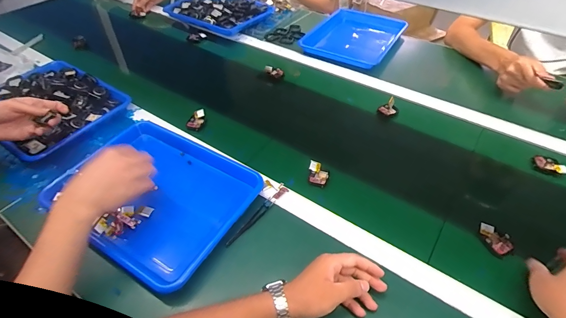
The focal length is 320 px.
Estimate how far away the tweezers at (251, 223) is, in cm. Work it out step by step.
Edge pixels: (271, 199), (226, 247)
Real size across the view ≈ 11.2 cm
Apparent size = √((271 − 226)² + (247 − 199)²) = 66 px
Depth = focal length × real size ÷ apparent size = 320 × 11.2 ÷ 66 = 54.3 cm
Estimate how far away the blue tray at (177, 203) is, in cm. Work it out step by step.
Edge pixels: (56, 177), (188, 280)
Real size across the view ≈ 30.2 cm
Apparent size = √((188 − 56)² + (280 − 177)²) = 167 px
Depth = focal length × real size ÷ apparent size = 320 × 30.2 ÷ 167 = 57.9 cm
